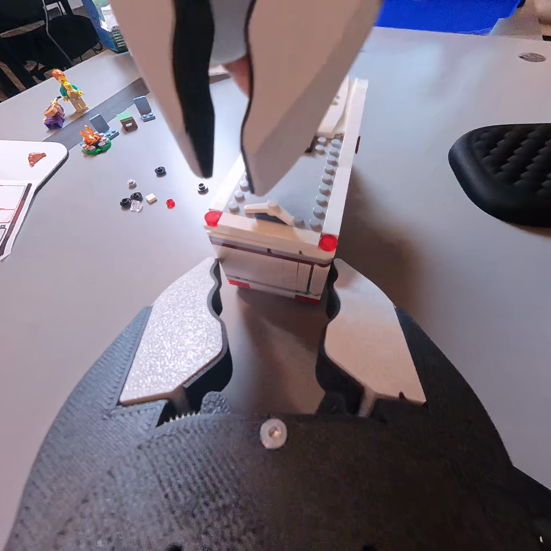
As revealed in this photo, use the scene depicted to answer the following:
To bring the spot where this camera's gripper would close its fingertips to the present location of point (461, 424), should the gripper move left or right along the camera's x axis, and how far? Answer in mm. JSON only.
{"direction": "right", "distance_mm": 45}

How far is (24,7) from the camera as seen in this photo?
3.842ft

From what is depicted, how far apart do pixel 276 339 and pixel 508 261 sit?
0.622ft

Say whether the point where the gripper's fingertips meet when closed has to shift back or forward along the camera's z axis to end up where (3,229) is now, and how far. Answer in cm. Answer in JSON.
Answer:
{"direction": "forward", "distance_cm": 6.5}

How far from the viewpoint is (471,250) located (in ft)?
0.609

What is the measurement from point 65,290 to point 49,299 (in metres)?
0.012

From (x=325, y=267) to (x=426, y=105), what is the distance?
32.7 cm

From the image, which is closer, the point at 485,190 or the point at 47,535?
the point at 47,535

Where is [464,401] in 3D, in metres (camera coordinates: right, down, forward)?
(0.049, 0.033, 0.060)

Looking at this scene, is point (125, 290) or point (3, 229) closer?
point (125, 290)

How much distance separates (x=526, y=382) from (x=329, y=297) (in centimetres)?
14.1

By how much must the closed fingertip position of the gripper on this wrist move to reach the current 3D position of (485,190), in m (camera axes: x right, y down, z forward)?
(0.183, -0.065, 0.057)

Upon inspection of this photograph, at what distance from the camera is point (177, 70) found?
64 mm

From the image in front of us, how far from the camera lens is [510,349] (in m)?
0.147

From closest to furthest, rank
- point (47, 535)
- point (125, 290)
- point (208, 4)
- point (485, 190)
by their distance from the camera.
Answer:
point (47, 535), point (208, 4), point (125, 290), point (485, 190)

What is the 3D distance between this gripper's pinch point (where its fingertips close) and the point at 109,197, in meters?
0.200

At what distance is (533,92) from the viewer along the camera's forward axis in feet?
0.987

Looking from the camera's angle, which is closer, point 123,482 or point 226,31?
point 123,482

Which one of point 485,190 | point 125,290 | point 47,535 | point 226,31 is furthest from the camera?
point 485,190

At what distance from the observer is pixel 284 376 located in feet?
0.475

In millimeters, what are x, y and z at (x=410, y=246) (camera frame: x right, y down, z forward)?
(111, -23, 190)

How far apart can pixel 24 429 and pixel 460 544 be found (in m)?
0.207

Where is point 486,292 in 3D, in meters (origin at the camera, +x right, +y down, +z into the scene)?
(0.153, 0.012, 0.167)

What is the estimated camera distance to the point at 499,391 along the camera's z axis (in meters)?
0.136

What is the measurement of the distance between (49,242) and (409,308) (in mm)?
303

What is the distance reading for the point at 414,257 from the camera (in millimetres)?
185

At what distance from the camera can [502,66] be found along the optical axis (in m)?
0.342
